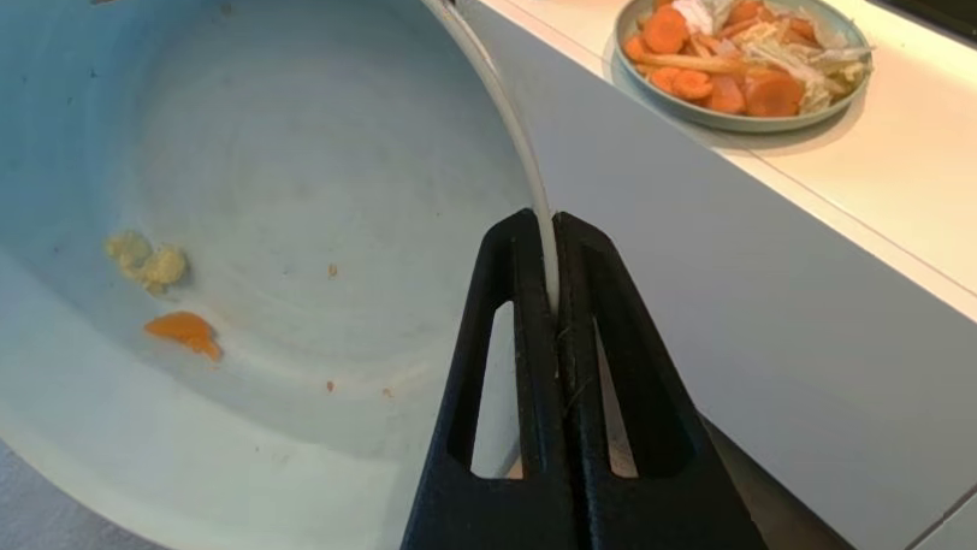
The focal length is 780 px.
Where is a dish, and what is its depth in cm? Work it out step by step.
Location: (729, 40)
Endpoints: (615, 46), (870, 62)
Apparent size = √((870 - 615)² + (62 - 46)²) = 256 px
Actual size ≈ 19.1 cm
Depth = focal length × actual size / apparent size = 780 × 19.1 / 256 = 58.2 cm
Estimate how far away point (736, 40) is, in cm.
58.5
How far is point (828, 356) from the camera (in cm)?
58.4
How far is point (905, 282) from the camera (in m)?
0.495
